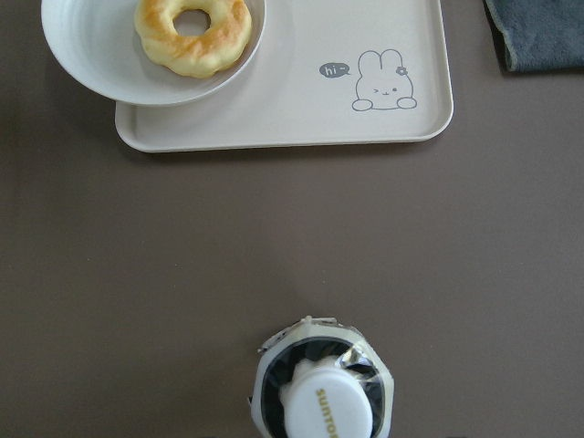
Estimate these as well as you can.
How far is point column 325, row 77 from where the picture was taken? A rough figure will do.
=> roughly 40 centimeters
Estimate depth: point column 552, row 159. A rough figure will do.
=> roughly 38 centimeters
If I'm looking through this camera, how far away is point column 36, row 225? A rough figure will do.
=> roughly 37 centimeters
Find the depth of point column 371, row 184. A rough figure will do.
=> roughly 37 centimeters
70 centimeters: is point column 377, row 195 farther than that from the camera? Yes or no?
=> no
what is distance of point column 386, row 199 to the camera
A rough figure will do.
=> roughly 37 centimeters
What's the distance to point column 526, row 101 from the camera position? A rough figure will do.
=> roughly 39 centimeters
